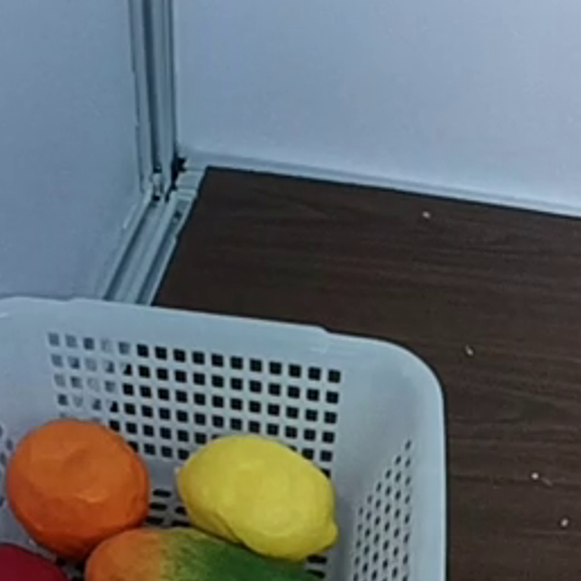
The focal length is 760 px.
### If the camera's axes are x forward, y right, z down, what are the coordinates of the lemon relative to the camera, in centimeters?
(36.5, -3.4, 10.8)

